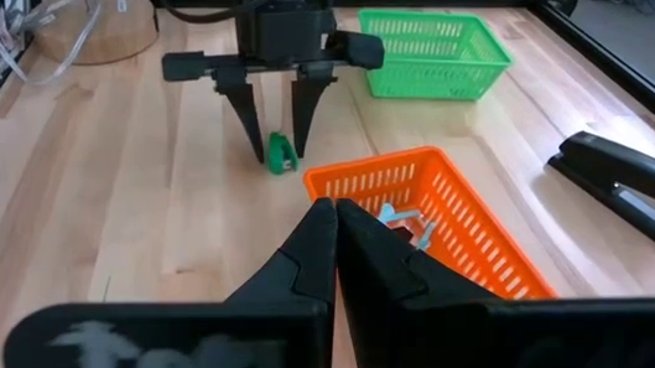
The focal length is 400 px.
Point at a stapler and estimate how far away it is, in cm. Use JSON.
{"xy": [606, 166], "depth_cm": 35.0}
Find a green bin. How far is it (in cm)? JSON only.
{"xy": [446, 41], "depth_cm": 51.2}
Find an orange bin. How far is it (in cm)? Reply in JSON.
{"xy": [407, 179], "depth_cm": 31.7}
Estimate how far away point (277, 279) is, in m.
0.06
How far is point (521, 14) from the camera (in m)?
0.63
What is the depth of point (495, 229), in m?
0.26
